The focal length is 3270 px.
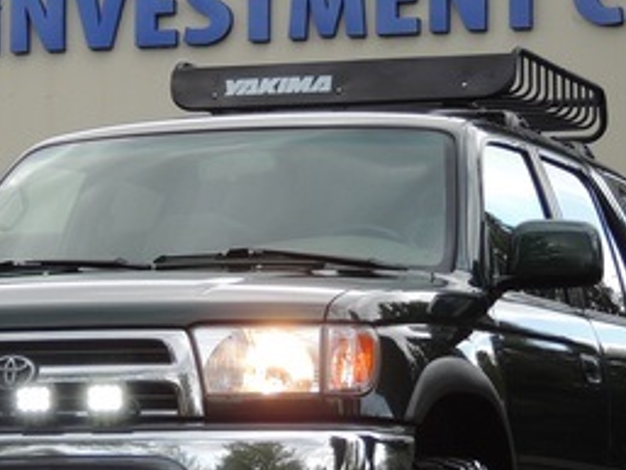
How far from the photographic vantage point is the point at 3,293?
330 inches

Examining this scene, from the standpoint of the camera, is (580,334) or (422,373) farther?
(580,334)

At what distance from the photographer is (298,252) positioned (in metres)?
9.17

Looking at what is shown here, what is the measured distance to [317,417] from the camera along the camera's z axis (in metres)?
7.97

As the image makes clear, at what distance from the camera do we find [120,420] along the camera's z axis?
26.2 feet

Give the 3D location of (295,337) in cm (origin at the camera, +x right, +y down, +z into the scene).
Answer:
(-4, 25, 800)

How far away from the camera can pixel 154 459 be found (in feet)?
25.6

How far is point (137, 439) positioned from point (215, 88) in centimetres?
336

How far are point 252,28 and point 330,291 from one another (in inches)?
500

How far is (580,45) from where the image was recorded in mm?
20190

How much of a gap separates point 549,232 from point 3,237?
1.77 m

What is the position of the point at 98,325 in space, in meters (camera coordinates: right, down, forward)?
(-0.53, 0.22, 8.09)

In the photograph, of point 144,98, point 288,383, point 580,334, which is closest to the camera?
point 288,383

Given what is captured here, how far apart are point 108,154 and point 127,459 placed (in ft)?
7.55

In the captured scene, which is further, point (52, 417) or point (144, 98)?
point (144, 98)

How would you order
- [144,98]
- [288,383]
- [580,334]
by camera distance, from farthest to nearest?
[144,98] → [580,334] → [288,383]

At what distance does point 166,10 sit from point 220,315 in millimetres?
13151

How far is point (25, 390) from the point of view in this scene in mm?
8074

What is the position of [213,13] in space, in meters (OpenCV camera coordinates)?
(-0.64, -1.42, 20.93)

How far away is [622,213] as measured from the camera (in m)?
11.3

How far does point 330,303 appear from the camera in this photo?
806 cm

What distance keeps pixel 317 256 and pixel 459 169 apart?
606 mm
